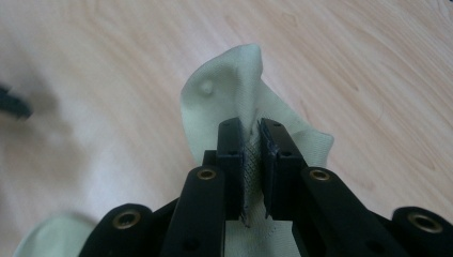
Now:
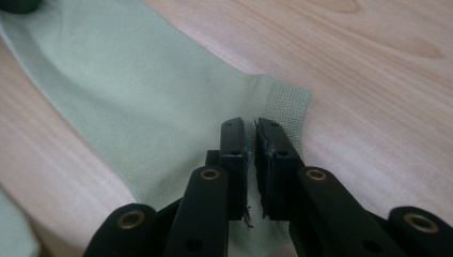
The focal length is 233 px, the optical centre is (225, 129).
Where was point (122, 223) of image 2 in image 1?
on the gripper
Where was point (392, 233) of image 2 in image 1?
on the gripper
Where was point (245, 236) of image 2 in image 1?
moved
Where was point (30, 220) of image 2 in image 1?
out of view
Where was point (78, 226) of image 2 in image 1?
out of view
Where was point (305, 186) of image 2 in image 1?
on the gripper
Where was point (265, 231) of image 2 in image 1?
moved
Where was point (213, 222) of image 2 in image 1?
on the gripper
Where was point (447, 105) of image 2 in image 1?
out of view
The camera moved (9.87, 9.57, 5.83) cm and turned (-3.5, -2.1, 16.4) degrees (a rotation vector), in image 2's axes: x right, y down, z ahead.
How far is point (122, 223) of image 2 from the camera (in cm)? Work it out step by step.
Same point in image 1: it moves with the camera, so can't triangulate
Depth by eye ≈ 5.8 cm
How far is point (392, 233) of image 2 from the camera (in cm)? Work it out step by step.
Same point in image 1: it moves with the camera, so can't triangulate
Depth by eye ≈ 5.7 cm
